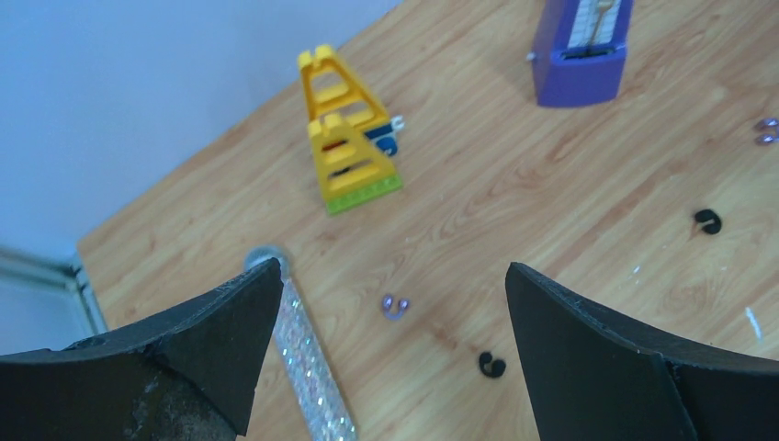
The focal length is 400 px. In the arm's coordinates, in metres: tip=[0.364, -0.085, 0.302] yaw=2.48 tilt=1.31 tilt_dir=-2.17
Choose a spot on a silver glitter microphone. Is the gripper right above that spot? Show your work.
Silver glitter microphone: pixel (325, 413)
Spot straight below the gripper: (455, 350)
Gap right in the image: about -0.122 m
Gap up in the image: about -0.061 m
Image right, in the arm's axes = (cos(yaw), sin(yaw)) = (cos(2.48), sin(2.48)) = (-0.789, 0.614)
Image up, in the arm's axes = (-sin(yaw), cos(yaw)) = (-0.614, -0.789)
Move = gap right * image right + gap up * image up = -0.122 * (-0.789, 0.614) + (-0.061) * (-0.614, -0.789) = (0.134, -0.027) m
Goal = tip + move = (0.364, -0.085) + (0.134, -0.027) = (0.498, -0.112) m
Length of the move = sqrt(0.134^2 + (-0.027)^2) = 0.137 m
Lined up (within 0.02 m)? 0.137 >= 0.02, so no
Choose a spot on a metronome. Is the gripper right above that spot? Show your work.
Metronome: pixel (577, 57)
Spot straight below the gripper: (455, 350)
Gap right in the image: about 0.155 m
Gap up in the image: about 0.303 m
Image right, in the arm's axes = (cos(yaw), sin(yaw)) = (cos(2.48), sin(2.48)) = (-0.789, 0.614)
Image up, in the arm's axes = (-sin(yaw), cos(yaw)) = (-0.614, -0.789)
Move = gap right * image right + gap up * image up = 0.155 * (-0.789, 0.614) + 0.303 * (-0.614, -0.789) = (-0.308, -0.144) m
Goal = tip + move = (0.364, -0.085) + (-0.308, -0.144) = (0.056, -0.229) m
Length of the move = sqrt((-0.308)^2 + (-0.144)^2) = 0.340 m
Lined up (within 0.02 m)? 0.340 >= 0.02, so no
